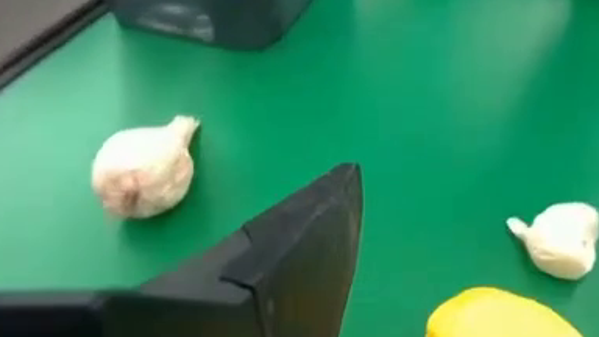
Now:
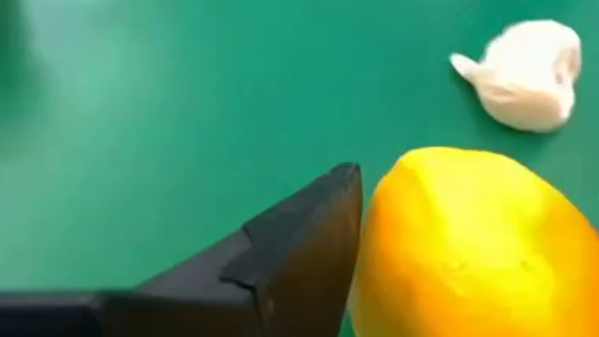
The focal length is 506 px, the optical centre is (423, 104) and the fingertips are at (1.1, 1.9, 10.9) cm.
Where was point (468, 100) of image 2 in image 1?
[519, 252]
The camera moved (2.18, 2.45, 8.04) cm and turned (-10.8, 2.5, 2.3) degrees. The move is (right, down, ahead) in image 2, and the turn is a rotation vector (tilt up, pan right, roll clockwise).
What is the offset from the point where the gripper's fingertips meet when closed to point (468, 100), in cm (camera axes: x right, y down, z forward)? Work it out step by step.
Match in image 1: (519, 252)
Lens distortion: small
Without the rotation = (519, 252) rotated by (10.8, -2.5, -2.3) degrees = (497, 149)
Parallax in y = 149 - 100 = 49 px
Pixels from centre = 149 - 104 = 45 px
Depth = (focal length * move down - pixels from centre * move ahead) / parallax = (506 * 2.45 - 45 * 8.04) / 49 = (1239.7 - 361.8) / 49 = 877.9 / 49 = 17.9 cm
Right of the camera = (x - centre x) * depth / focal length = (468 - 423) * 17.9 / 506 = 1.6 cm
Down from the camera = (y - centre y) * depth / focal length = (100 - 104) * 17.9 / 506 = -0.1 cm
Offset = (right, down, depth) - fingertips = (1.6, -0.1, 17.9) - (1.1, 1.9, 10.9) = (0.5, -2.0, 7.0) cm
Between the fingers? no
